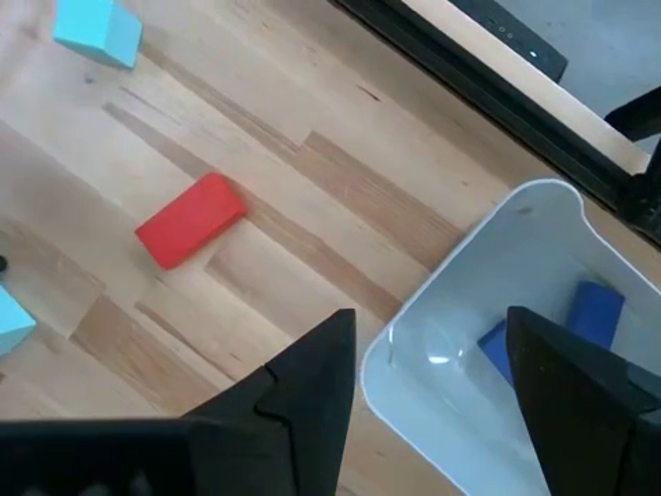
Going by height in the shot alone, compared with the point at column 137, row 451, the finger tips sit higher.
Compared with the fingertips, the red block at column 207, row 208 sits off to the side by 13 centimetres left.
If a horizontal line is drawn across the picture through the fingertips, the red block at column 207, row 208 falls above it.
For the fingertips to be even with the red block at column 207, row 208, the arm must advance 17 centimetres.
